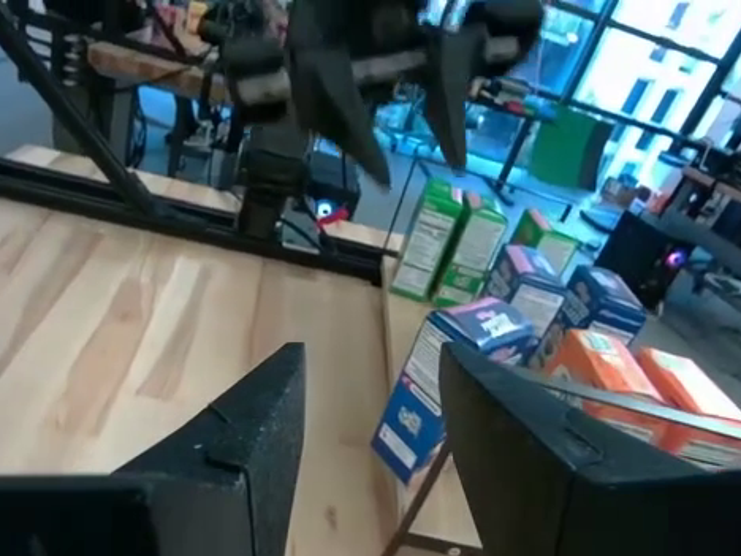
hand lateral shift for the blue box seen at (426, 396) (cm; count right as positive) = +4.7
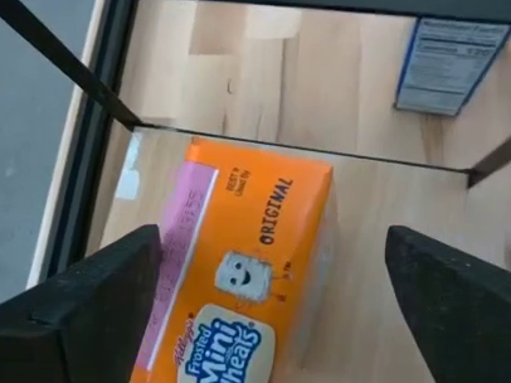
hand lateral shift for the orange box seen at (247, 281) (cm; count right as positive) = -0.7
